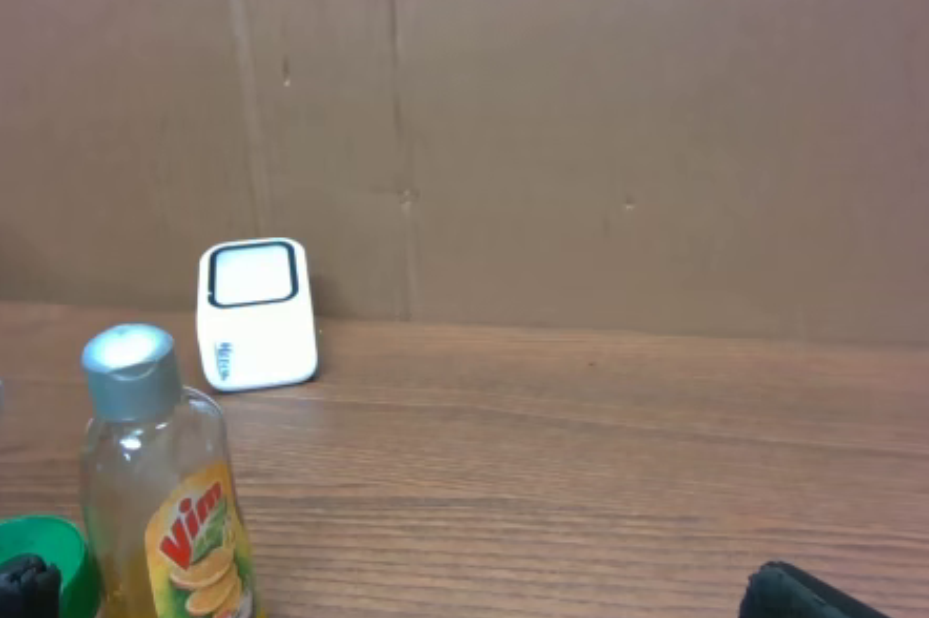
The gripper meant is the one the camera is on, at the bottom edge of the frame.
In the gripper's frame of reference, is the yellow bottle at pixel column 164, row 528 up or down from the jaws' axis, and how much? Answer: down 0.093 m
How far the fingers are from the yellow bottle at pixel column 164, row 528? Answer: 0.182 m
